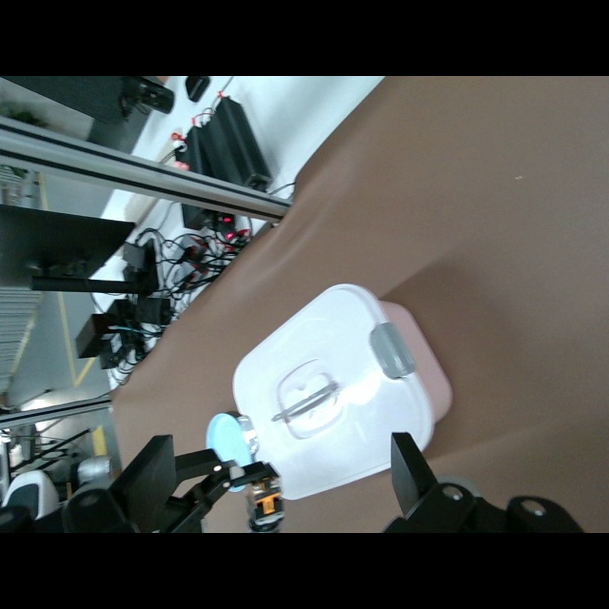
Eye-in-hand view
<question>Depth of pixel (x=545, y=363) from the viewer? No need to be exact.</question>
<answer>Approximately 462 mm.</answer>
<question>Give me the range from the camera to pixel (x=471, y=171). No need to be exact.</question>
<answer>About 521 mm from the camera.</answer>
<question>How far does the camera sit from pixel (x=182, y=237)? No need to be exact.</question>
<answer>The camera is 1028 mm from pixel (x=182, y=237).</answer>
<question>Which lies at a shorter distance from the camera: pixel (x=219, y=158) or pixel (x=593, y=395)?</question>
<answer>Pixel (x=593, y=395) is closest.</answer>
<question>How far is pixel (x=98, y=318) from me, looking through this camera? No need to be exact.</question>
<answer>Maybe 1292 mm.</answer>
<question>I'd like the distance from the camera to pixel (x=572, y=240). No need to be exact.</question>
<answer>The depth is 443 mm.</answer>
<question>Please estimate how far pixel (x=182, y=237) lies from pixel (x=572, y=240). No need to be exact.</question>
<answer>Approximately 897 mm.</answer>
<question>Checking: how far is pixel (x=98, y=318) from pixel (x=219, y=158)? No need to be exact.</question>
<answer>My estimate is 789 mm.</answer>
